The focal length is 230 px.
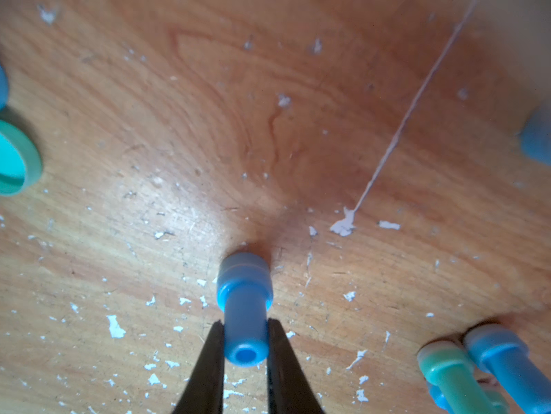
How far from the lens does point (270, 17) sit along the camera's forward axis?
72 millimetres

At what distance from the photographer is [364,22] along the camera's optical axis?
76 mm

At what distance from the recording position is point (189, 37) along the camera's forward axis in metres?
0.07

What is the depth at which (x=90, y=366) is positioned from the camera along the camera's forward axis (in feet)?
0.47

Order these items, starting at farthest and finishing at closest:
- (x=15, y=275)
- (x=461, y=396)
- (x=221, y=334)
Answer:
(x=461, y=396)
(x=15, y=275)
(x=221, y=334)

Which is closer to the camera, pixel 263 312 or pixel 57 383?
pixel 263 312

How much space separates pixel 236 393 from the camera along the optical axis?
6.61 inches

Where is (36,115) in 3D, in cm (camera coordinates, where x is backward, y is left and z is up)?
(-7.5, 8.8, 3.2)

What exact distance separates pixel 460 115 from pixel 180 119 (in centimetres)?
10.3

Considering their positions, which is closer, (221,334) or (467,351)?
(221,334)

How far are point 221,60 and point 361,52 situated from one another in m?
0.05

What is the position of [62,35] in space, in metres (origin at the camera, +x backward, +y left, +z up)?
(-0.065, 0.069, 0.052)

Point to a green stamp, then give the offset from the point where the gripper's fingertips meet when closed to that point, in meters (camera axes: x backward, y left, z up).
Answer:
(454, 373), offset (-0.050, -0.110, -0.038)

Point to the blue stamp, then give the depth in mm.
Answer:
[243, 286], 99 mm

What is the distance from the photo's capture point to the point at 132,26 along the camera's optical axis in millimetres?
67

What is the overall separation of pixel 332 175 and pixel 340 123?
0.02 m

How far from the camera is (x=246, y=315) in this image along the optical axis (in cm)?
8.8

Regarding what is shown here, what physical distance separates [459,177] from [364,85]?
0.185ft

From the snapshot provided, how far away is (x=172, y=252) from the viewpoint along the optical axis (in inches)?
4.23
